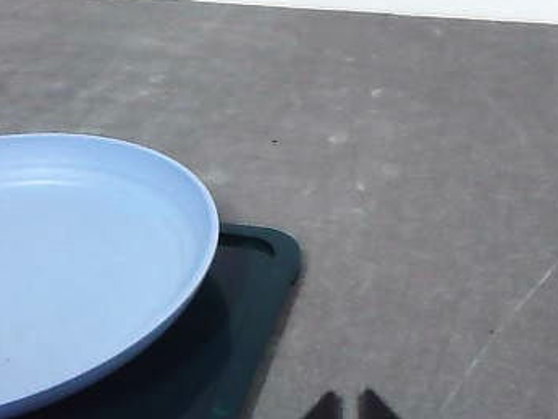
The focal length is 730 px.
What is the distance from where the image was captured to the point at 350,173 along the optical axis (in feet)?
1.45

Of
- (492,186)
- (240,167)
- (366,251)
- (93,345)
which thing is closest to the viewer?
(93,345)

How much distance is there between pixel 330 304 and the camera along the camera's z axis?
0.34 meters

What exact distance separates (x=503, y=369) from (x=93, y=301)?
0.585 ft

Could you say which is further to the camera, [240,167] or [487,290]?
[240,167]

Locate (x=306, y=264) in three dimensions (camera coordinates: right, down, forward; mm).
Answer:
(14, 27, 363)

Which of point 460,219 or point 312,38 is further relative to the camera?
point 312,38

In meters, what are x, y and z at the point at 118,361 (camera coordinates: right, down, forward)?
(-0.058, 0.055, 0.270)

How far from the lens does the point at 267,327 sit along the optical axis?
1.024 ft

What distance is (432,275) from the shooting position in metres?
0.35

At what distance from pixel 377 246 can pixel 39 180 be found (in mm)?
181

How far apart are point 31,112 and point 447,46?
13.59 inches

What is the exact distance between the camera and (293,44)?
64.6cm

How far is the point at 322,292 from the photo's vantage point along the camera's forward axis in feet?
1.13

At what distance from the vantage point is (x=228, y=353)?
0.30m

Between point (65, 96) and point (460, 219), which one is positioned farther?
point (65, 96)

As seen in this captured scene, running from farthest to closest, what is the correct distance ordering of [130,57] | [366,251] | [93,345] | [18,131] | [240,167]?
1. [130,57]
2. [18,131]
3. [240,167]
4. [366,251]
5. [93,345]

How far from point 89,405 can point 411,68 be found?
1.331ft

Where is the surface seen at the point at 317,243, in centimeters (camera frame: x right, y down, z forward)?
(2.0, 1.8, 37.8)

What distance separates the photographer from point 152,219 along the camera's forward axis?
369 millimetres

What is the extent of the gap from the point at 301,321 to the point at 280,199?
4.28 inches

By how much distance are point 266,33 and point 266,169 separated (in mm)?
260

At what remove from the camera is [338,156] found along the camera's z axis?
0.46 metres
